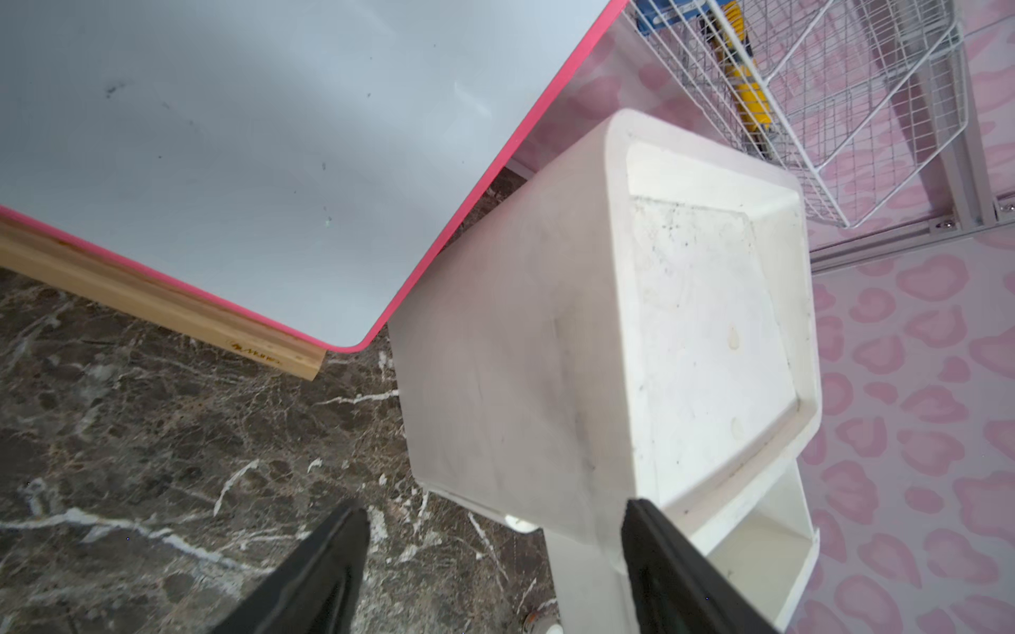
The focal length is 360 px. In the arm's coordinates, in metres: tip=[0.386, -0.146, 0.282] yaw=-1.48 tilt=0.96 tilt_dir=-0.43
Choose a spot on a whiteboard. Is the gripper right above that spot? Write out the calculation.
Whiteboard: at (266, 146)
Where the gripper would land: (315, 465)
Gap right in the picture ≈ -0.072 m
Gap up in the picture ≈ 0.147 m
Picture right, in the arm's axes = (cos(yaw), sin(yaw)) = (cos(-1.48), sin(-1.48)) = (0.091, -0.996)
Picture up, in the arm's axes = (-sin(yaw), cos(yaw)) = (0.996, 0.091)
Move = gap right * picture right + gap up * picture up = -0.072 * (0.091, -0.996) + 0.147 * (0.996, 0.091) = (0.140, 0.085) m
Target = tip + move = (0.386, -0.146) + (0.140, 0.085) = (0.526, -0.061) m
Distance to move = sqrt(0.140^2 + 0.085^2) = 0.164 m
Lined up (within 0.02 m)? 0.164 >= 0.02, so no
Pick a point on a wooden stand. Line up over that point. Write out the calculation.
Wooden stand: at (230, 328)
Where the gripper would land: (315, 465)
Gap right in the picture ≈ -0.076 m
Gap up in the picture ≈ 0.085 m
Picture right, in the arm's axes = (cos(yaw), sin(yaw)) = (cos(-1.48), sin(-1.48)) = (0.091, -0.996)
Picture up, in the arm's axes = (-sin(yaw), cos(yaw)) = (0.996, 0.091)
Move = gap right * picture right + gap up * picture up = -0.076 * (0.091, -0.996) + 0.085 * (0.996, 0.091) = (0.078, 0.083) m
Target = tip + move = (0.386, -0.146) + (0.078, 0.083) = (0.464, -0.063) m
Distance to move = sqrt(0.078^2 + 0.083^2) = 0.114 m
Already lined up (within 0.02 m)? 0.114 >= 0.02, so no
